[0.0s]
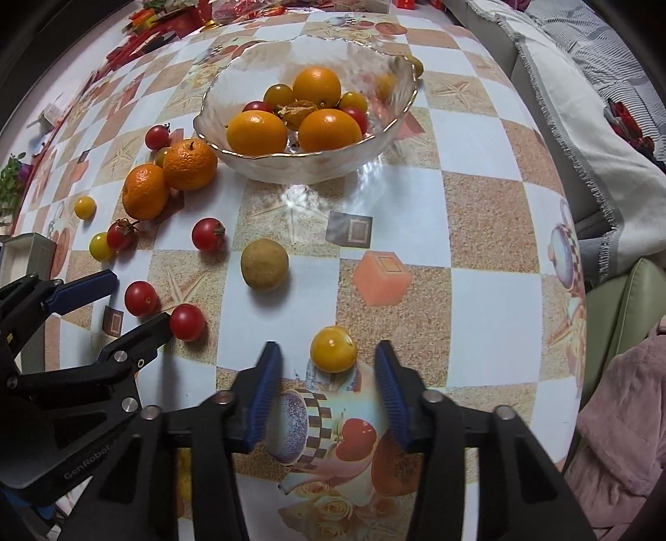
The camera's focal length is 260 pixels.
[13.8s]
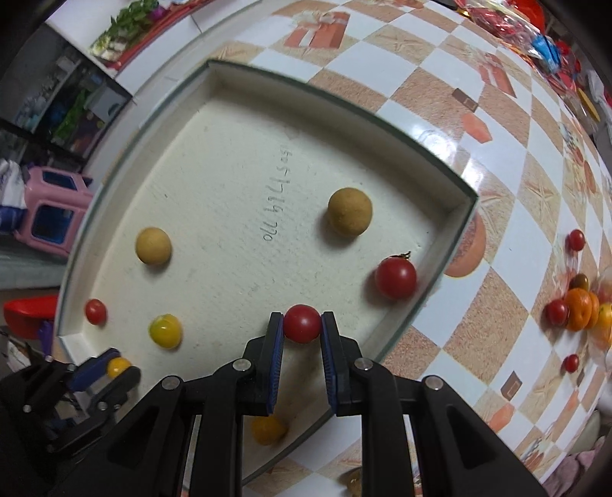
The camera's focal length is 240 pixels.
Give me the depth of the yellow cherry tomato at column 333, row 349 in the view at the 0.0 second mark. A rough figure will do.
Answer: 11 cm.
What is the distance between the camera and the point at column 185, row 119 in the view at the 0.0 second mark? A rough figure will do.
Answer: 17 cm.
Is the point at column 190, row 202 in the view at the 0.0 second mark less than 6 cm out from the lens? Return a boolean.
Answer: False
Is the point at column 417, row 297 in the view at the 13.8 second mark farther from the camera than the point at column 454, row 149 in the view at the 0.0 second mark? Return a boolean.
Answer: False
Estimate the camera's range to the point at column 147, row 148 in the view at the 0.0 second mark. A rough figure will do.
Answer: 16 cm.
